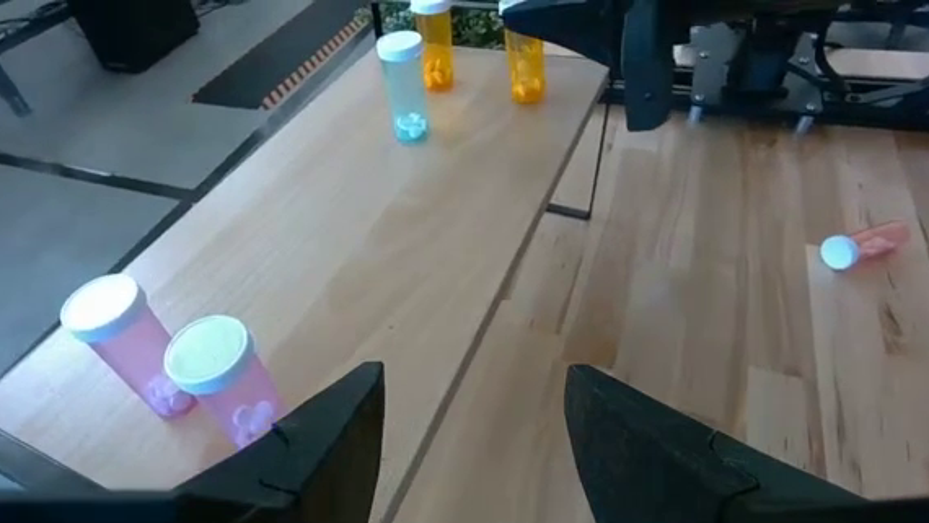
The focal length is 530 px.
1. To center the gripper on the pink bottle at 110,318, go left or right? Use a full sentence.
The pink bottle at 110,318 lies to the gripper's left.
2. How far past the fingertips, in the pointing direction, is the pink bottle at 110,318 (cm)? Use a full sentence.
To be level with the pink bottle at 110,318, the gripper must still advance 6.7 centimetres.
